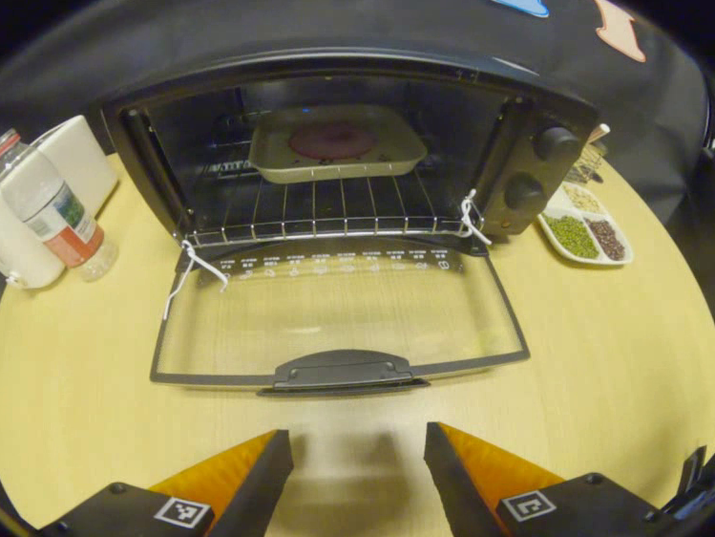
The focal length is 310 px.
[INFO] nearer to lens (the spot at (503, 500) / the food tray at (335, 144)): spot at (503, 500)
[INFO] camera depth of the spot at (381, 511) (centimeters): 15.1
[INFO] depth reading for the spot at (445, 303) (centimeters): 25.6
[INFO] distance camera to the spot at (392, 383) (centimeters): 17.9
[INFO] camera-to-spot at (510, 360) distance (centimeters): 17.9
